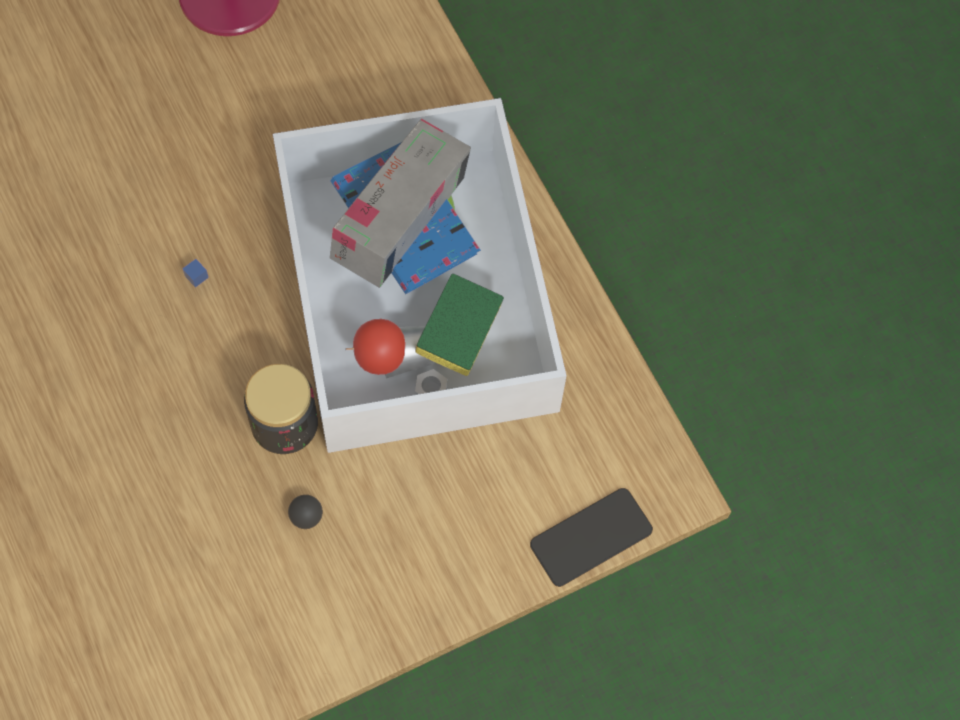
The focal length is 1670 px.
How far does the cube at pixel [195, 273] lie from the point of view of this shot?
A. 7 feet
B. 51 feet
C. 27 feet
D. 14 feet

A. 7 feet

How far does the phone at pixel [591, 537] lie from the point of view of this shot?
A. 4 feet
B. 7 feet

B. 7 feet

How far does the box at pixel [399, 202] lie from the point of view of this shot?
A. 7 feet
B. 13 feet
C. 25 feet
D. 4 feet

A. 7 feet

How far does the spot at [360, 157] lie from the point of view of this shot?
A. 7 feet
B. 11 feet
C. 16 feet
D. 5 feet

A. 7 feet

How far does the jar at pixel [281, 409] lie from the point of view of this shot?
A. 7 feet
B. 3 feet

A. 7 feet

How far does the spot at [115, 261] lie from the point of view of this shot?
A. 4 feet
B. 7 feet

B. 7 feet

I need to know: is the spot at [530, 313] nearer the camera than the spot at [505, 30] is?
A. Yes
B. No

A. Yes

